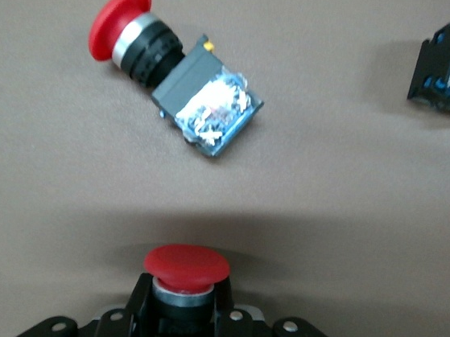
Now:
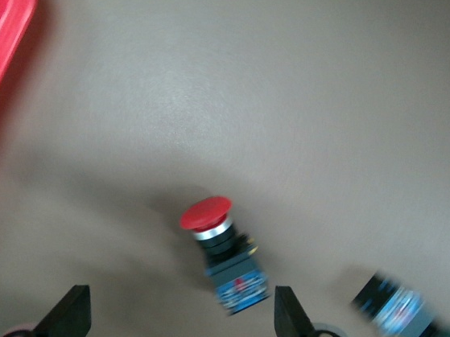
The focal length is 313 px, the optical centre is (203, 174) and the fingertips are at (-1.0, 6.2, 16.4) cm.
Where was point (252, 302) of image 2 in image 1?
[239, 123]
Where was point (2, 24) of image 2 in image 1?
out of view
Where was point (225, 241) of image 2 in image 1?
[149, 46]
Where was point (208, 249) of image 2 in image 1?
[134, 73]
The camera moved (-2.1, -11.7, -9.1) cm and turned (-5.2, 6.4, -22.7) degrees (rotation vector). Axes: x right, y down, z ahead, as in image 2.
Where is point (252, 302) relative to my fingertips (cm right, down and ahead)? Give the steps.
Same point in image 1: (239, 123)
Lens distortion: small
Without the rotation = (239, 123) rotated by (5.2, -6.4, 22.7) degrees = (228, 106)
Disparity in y = 106 − 302 = -196 px
Pixels from centre = 106 − 174 = -68 px
Depth = (focal length × move down − pixels from centre × move ahead) ÷ disparity = (313 × (-11.7) − (-68) × (-9.1)) ÷ (-196) = (-3662.1 − 618.8) ÷ (-196) = -4280.9 ÷ (-196) = 21.8 cm
Right of the camera = (x − centre x) × depth ÷ focal length = (252 − 203) × 21.8 ÷ 313 = 3.4 cm
Down from the camera = (y − centre y) × depth ÷ focal length = (302 − 174) × 21.8 ÷ 313 = 8.9 cm
From the fingertips = (right, down, depth) − fingertips = (3.4, 8.9, 21.8) − (-1.0, 6.2, 16.4) = (4.4, 2.7, 5.4) cm
Would closing now pinch that exact spot? no
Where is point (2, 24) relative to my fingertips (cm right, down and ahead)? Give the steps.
Same point in image 1: out of view, so can't triangulate
Estimated depth ≈ 18.5 cm
Right of the camera ≈ -12.0 cm
Down from the camera ≈ -9.0 cm
From the fingertips = (right, down, depth) − fingertips = (-12.0, -9.0, 18.5) − (-1.0, 6.2, 16.4) = (-11.0, -15.2, 2.1) cm
Would closing now pinch that exact spot? no
